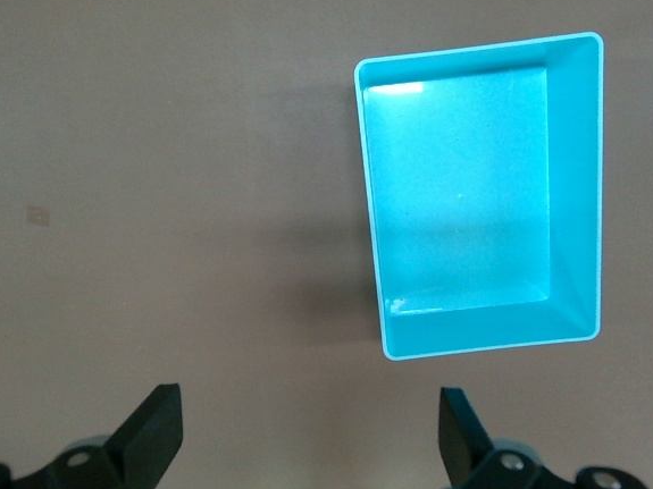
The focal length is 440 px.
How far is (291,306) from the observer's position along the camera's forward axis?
585 mm

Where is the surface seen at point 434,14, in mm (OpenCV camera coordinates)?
(125, -267, 498)

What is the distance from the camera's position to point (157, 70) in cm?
52.7

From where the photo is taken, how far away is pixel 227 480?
648mm

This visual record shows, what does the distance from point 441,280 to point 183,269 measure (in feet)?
1.103

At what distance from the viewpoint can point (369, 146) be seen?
535mm

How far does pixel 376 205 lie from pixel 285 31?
0.233 m

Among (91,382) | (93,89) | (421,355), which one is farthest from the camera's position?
(91,382)

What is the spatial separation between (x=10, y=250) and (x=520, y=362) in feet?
2.275

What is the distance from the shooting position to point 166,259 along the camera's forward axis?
1.899ft

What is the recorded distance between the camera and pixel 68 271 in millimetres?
588

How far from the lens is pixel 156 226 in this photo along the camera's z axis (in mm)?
570

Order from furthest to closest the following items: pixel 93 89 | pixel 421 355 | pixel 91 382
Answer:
pixel 91 382 > pixel 93 89 > pixel 421 355

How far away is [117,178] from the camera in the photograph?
0.558 meters

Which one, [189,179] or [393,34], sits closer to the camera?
[393,34]

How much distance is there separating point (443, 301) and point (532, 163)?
20.5 cm

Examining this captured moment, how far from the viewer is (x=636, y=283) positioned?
1.824ft

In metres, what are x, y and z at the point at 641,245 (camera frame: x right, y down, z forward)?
(0.405, 0.002, 0.545)

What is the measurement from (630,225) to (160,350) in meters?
0.639

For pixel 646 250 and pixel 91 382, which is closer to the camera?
pixel 646 250

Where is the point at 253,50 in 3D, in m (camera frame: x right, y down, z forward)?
(-0.086, -0.229, 0.517)

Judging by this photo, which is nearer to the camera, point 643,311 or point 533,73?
point 533,73

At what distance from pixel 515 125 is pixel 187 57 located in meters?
0.400
